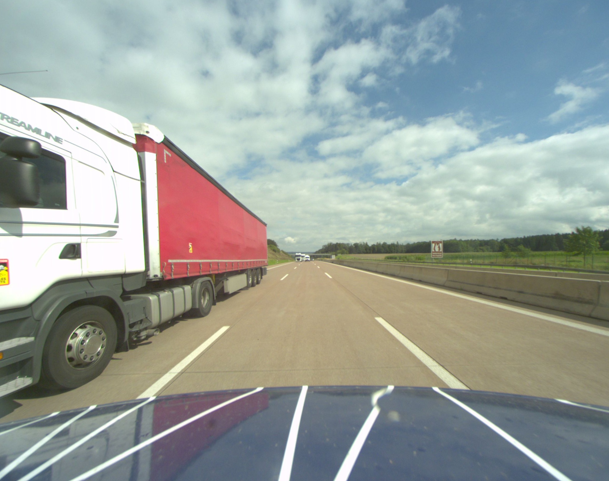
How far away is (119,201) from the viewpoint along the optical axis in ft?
13.4

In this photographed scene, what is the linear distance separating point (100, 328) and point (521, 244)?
80.5m

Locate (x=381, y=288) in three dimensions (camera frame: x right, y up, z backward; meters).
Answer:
(3.78, -2.39, -12.38)

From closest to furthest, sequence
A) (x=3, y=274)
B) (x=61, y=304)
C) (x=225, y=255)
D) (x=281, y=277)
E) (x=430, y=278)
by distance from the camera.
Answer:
(x=3, y=274), (x=61, y=304), (x=225, y=255), (x=430, y=278), (x=281, y=277)

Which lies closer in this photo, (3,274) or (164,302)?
(3,274)

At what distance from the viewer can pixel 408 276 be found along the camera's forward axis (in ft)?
51.9

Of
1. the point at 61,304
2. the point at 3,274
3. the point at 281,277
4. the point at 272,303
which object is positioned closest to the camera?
the point at 3,274

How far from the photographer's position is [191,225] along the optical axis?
6.30m

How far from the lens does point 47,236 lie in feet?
9.33

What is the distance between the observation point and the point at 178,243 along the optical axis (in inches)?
216

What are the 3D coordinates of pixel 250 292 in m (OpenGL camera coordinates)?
(-2.65, -2.58, -12.35)

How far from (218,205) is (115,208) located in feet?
14.6

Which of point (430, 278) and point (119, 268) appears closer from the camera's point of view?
point (119, 268)

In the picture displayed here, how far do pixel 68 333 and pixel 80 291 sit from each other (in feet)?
1.70

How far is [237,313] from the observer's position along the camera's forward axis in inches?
299

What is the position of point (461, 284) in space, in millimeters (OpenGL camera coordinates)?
(6524, -1836, -10412)

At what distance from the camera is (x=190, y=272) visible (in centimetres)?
600

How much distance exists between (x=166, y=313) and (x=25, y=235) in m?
2.82

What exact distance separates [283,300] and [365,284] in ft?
20.5

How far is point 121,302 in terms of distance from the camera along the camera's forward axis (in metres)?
3.85

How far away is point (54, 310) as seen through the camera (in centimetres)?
287

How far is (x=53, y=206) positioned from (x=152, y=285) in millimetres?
2321

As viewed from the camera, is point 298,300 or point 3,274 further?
point 298,300
